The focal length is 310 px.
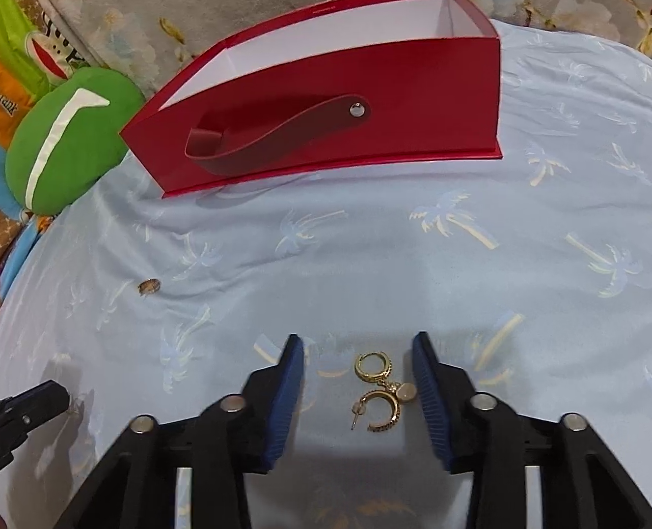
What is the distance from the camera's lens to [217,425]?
70 millimetres

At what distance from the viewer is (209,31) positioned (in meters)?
0.398

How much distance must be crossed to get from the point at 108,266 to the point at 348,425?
268mm

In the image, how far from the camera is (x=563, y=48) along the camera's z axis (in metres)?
0.244

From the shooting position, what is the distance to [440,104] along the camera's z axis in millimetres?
173

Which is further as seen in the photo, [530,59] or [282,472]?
[530,59]

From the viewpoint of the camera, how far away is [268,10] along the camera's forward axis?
0.370 m

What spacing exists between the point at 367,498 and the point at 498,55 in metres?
0.229

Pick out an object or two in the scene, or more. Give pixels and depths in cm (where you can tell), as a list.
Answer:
- red box (408, 92): 17.2 cm
- ring (147, 286)

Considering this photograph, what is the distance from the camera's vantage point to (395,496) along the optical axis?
0.302 feet

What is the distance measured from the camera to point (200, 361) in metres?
0.157

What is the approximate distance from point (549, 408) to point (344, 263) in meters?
0.125

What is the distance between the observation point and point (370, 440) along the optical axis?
10.9 centimetres

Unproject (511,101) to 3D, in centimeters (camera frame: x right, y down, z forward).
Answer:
(17.5, -16.0, 23.8)

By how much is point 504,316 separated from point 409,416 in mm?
61

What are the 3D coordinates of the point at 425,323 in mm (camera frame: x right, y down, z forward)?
(44, 26, 135)

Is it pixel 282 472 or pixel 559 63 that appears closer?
pixel 282 472
